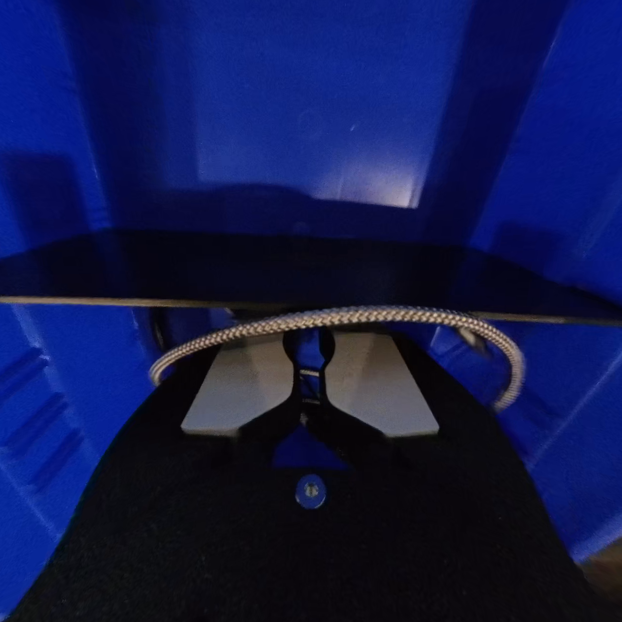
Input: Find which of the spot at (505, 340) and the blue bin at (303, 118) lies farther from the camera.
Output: The blue bin at (303, 118).
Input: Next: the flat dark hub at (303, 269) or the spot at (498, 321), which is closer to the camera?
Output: The flat dark hub at (303, 269).
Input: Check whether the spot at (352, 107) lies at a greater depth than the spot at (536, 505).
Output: Yes.
